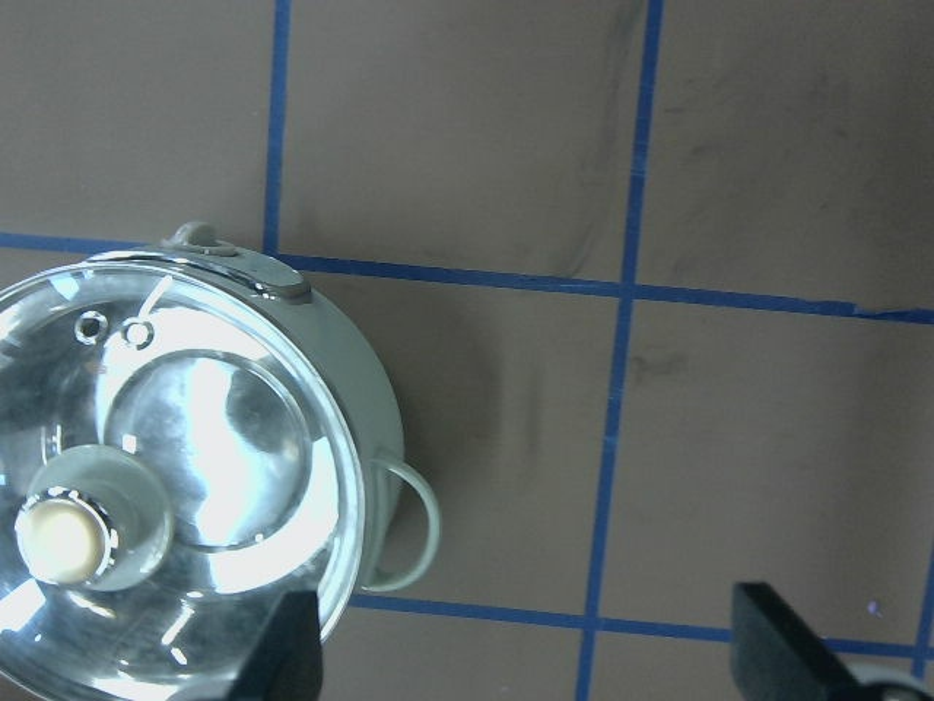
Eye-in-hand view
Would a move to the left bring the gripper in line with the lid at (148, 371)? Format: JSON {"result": true}
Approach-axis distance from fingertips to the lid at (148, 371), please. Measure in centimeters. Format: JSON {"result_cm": 22.8}
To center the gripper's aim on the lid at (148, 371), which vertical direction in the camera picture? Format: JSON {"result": "up"}
